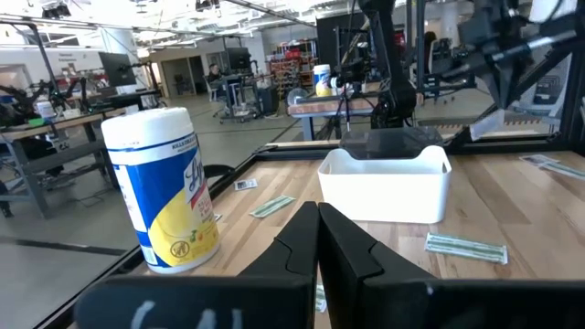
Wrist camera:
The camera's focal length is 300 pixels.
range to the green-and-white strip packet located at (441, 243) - 383 mm
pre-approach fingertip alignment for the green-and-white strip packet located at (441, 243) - right 180 mm and down 169 mm
